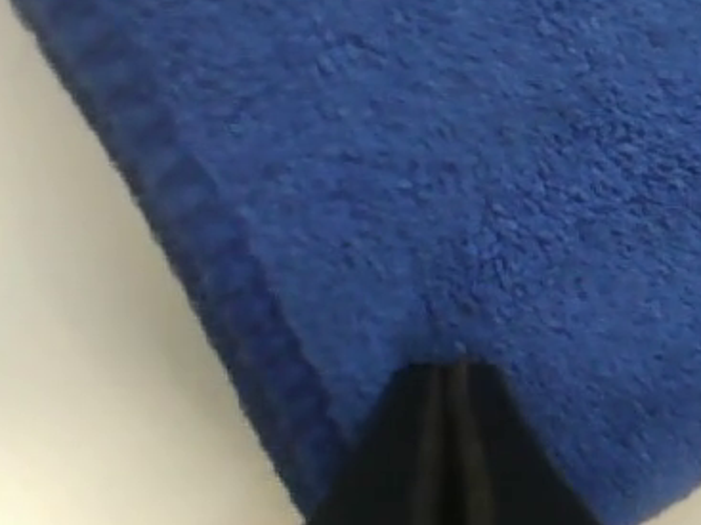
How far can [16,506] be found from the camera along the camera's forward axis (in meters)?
0.126

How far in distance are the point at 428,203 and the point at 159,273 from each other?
1.41 inches

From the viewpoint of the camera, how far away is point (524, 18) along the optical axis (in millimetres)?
110

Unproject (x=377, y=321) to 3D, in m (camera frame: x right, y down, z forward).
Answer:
(0.003, 0.007, 0.113)

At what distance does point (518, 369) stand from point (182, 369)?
4.4cm

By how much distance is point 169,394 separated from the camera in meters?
0.127

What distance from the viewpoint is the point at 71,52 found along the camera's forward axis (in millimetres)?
99

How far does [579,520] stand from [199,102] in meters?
0.057

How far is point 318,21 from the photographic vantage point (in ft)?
0.343

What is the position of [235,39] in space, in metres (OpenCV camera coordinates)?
(-0.013, -0.024, 0.103)

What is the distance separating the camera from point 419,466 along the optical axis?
92 millimetres

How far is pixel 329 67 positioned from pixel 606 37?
0.117 ft

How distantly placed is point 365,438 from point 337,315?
18mm

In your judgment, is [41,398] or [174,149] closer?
[174,149]

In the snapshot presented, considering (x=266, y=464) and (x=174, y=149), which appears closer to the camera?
(x=174, y=149)

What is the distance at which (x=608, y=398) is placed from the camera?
12.4 centimetres

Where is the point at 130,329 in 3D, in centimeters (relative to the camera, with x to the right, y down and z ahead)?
(-2.8, 0.8, 12.3)

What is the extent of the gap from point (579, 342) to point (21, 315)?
0.069 metres

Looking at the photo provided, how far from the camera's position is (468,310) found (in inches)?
4.58

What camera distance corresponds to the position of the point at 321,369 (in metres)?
0.111
